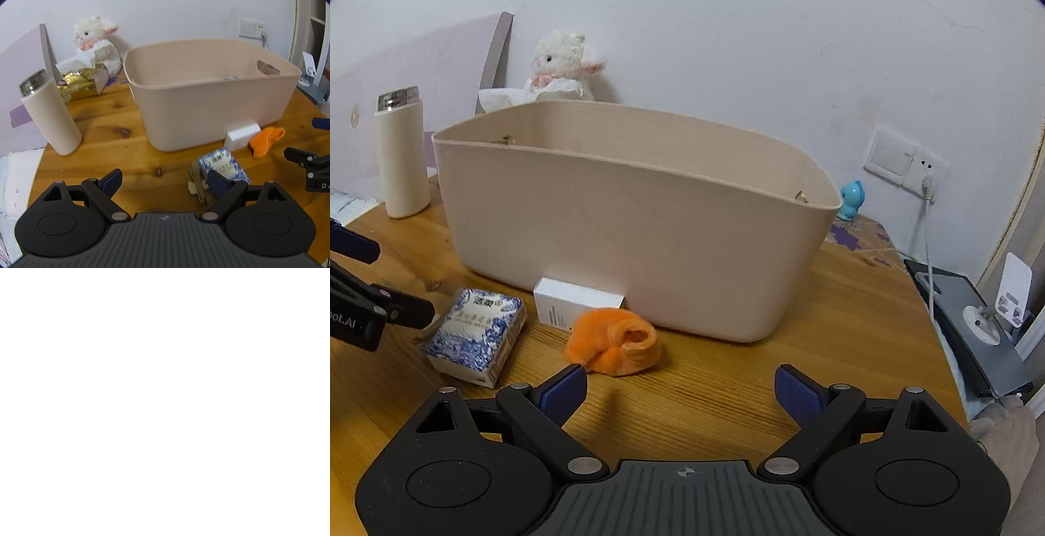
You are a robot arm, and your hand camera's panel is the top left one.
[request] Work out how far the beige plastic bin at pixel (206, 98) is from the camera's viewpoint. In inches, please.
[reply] It's roughly 5.9 inches from the lens.
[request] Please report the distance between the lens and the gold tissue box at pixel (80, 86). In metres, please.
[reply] Around 0.342 metres.
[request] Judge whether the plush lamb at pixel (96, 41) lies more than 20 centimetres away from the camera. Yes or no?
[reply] yes
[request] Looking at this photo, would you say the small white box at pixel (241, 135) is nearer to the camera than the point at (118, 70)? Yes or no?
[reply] yes
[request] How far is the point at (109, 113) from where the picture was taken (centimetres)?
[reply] Depth: 30.6 centimetres.
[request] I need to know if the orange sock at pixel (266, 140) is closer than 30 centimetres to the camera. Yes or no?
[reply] yes
